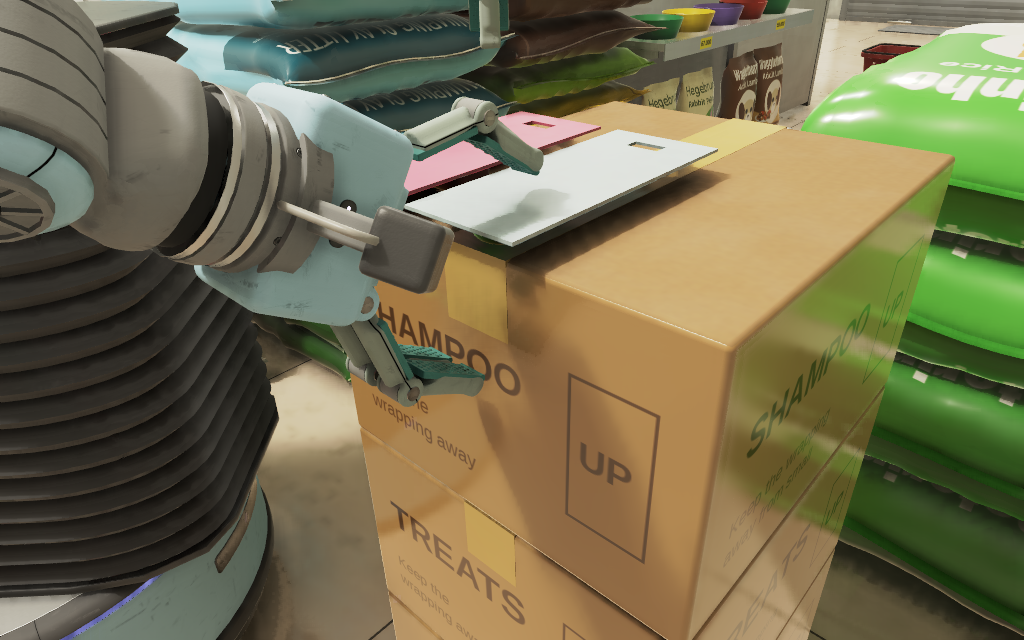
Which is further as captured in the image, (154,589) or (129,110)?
(154,589)

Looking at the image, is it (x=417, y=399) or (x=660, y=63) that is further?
(x=660, y=63)

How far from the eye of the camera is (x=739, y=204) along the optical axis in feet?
1.34

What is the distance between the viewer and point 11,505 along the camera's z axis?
0.56m

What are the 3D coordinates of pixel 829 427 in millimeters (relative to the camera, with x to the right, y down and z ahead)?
(218, 74, 464)

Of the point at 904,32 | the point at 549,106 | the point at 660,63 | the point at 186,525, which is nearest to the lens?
the point at 186,525

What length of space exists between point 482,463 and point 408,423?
7.6 centimetres

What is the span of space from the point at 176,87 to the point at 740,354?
22.8 cm

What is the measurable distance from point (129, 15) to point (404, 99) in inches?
25.01

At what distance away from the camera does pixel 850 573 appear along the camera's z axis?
0.89 metres

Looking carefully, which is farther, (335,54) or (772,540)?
(335,54)

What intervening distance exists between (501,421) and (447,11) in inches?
36.84

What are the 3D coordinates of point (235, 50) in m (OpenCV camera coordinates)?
(-0.411, -0.401, 1.006)

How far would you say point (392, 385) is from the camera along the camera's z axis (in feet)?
1.06

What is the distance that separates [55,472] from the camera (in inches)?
21.36

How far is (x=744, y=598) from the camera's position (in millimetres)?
441

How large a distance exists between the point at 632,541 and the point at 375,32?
3.022 ft

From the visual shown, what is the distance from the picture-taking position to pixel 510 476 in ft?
1.39

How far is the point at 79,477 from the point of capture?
1.815 feet

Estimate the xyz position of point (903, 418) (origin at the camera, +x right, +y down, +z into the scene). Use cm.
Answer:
(44.9, 11.3, 77.5)

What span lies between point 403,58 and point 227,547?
74.5 centimetres

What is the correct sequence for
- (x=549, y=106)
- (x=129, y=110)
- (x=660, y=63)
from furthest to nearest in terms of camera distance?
(x=660, y=63)
(x=549, y=106)
(x=129, y=110)

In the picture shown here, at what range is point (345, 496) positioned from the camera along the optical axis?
40.80 inches
